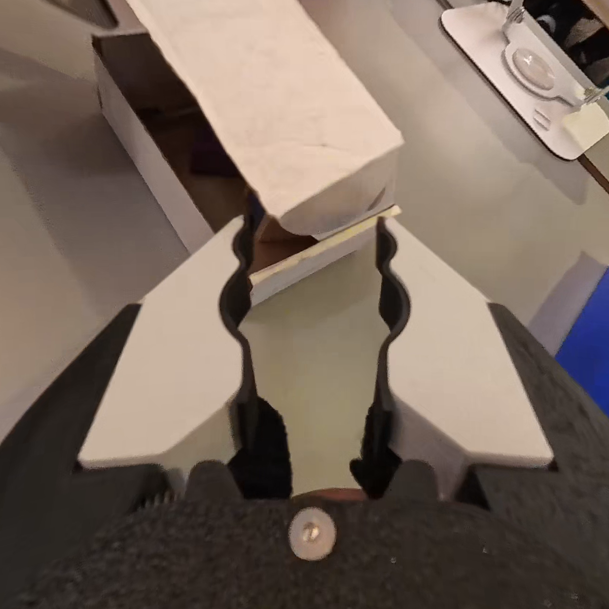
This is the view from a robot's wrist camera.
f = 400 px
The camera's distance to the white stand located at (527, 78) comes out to 42.2 cm.
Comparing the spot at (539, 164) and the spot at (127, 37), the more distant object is the spot at (539, 164).
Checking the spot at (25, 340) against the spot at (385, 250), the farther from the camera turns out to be the spot at (25, 340).
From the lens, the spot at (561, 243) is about 35.4 cm away.
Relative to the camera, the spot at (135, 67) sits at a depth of 21.3 cm.
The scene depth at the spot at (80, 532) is 5.8 cm.
